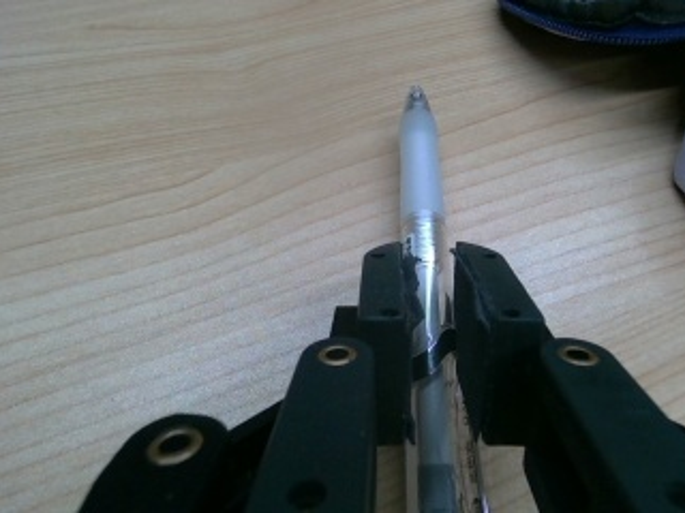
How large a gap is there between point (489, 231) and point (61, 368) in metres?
0.115

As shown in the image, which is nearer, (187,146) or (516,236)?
(516,236)

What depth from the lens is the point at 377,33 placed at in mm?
191

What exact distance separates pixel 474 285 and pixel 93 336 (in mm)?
94

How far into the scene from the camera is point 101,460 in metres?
0.103

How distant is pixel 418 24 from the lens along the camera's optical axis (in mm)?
194

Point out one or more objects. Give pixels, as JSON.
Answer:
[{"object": "clear pen", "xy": [420, 178]}]

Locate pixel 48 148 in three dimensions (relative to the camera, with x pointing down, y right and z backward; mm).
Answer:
(-35, -94, -157)

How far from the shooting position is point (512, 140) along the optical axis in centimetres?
15.4

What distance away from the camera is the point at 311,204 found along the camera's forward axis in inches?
5.54

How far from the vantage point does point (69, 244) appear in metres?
0.135

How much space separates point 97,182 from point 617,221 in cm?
15.8

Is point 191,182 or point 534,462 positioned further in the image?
point 191,182

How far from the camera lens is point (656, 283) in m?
0.121

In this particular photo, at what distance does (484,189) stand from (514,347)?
0.080 meters

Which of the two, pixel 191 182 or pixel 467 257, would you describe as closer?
pixel 467 257

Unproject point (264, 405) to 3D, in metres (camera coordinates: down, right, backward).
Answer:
(0.034, -0.018, -0.108)

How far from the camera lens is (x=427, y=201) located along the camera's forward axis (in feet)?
0.364
